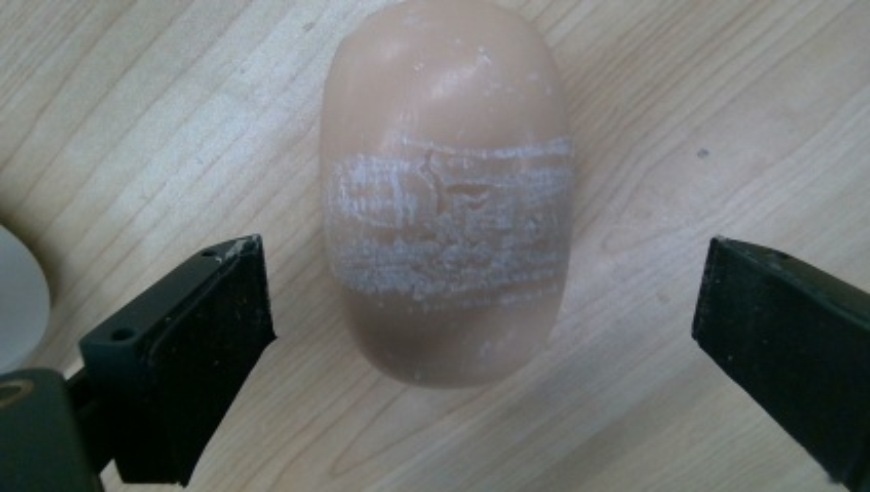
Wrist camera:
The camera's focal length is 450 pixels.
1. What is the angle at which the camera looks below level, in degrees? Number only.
75
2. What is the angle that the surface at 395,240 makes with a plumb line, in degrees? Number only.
84
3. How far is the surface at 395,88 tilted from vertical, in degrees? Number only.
64
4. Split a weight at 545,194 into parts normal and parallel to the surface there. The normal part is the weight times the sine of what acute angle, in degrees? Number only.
67
